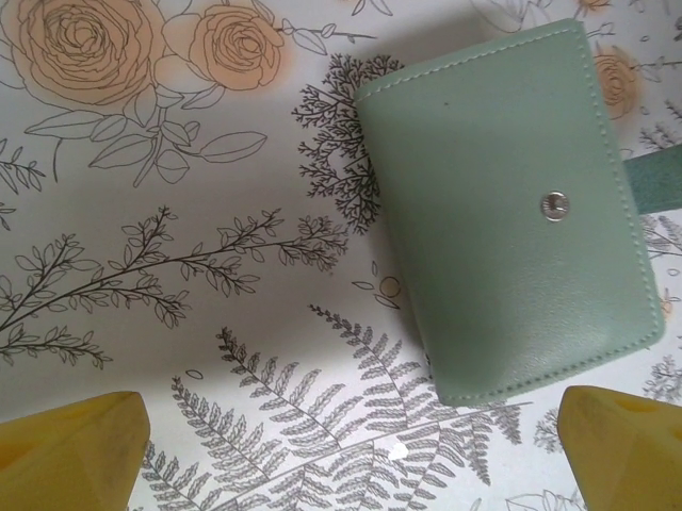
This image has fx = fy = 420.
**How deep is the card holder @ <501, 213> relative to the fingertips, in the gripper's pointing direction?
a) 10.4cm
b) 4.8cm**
b) 4.8cm

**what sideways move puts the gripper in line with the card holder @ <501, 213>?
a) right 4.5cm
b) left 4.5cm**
a) right 4.5cm

